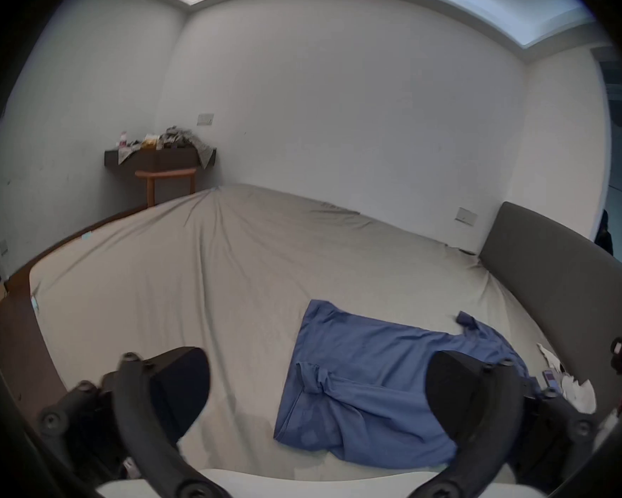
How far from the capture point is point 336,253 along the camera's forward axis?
742mm

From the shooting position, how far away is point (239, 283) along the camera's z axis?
48.3 cm

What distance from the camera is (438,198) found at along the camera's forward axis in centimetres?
118.8

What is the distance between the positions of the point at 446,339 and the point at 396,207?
1049 millimetres

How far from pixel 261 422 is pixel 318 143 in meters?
1.420

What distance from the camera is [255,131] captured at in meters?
1.310

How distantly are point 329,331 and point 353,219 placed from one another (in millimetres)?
898

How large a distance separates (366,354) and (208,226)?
686 millimetres

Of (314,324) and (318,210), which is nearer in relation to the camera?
(314,324)

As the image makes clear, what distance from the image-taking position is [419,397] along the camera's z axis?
0.272 m

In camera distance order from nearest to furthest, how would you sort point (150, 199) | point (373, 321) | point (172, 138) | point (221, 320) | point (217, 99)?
point (221, 320), point (373, 321), point (150, 199), point (172, 138), point (217, 99)

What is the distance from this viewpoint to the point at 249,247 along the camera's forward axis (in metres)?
0.651

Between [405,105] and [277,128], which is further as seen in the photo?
[277,128]

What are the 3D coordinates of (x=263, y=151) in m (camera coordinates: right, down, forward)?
(-0.358, -0.720, 1.359)

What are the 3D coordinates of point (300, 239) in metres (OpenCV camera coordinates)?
(-0.043, -0.038, 0.787)

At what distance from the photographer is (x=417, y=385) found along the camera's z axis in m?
0.301

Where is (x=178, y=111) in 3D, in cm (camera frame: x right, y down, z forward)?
(-126.4, -130.0, 134.7)

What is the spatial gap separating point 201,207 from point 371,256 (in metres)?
0.817

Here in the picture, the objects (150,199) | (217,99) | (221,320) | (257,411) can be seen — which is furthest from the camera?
(217,99)

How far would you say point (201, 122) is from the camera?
1358mm

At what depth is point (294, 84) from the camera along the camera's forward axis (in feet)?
3.642

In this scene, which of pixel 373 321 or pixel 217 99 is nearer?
pixel 373 321

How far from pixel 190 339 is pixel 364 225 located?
104.8 cm
